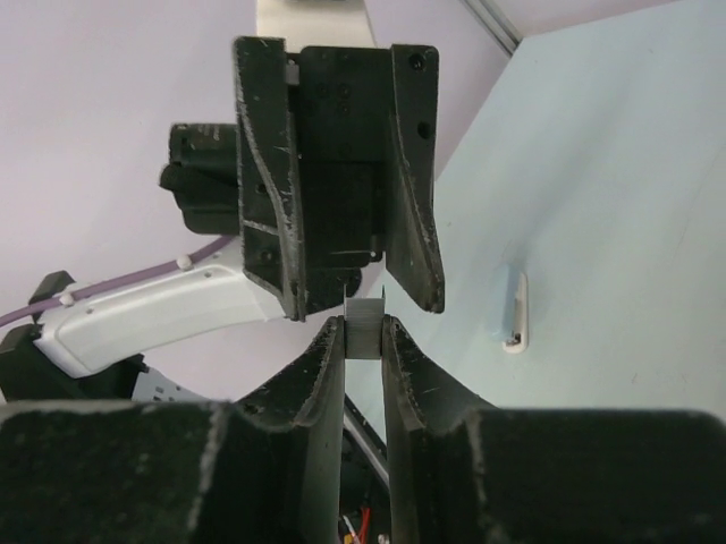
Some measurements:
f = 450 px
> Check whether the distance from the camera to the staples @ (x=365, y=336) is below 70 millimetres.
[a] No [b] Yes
a
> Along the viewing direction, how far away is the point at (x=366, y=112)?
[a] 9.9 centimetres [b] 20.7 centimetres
b
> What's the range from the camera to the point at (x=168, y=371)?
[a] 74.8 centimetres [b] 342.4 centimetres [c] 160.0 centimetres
a
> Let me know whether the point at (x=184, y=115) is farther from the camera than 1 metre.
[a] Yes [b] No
b
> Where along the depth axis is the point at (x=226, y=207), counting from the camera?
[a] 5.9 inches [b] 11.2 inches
b
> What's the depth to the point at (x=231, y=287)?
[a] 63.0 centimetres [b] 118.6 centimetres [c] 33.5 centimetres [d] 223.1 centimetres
c
